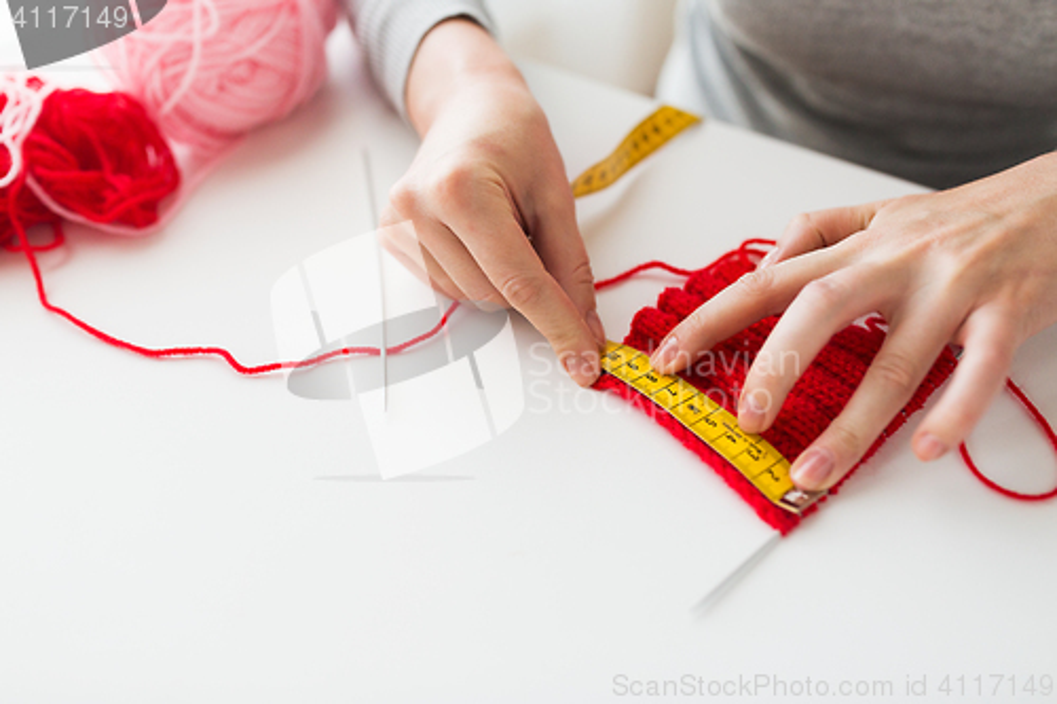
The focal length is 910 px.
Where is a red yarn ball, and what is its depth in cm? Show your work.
Pixel: (100, 159)
Edges: (34, 127), (172, 193)
Apparent size = √((172 - 34)² + (193 - 127)²) = 153 px
Physical size ≈ 6.3 cm
Depth = focal length × physical size / apparent size = 910 × 6.3 / 153 = 37.5 cm
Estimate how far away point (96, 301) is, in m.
0.353
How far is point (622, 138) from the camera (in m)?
0.413
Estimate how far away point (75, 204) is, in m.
0.374
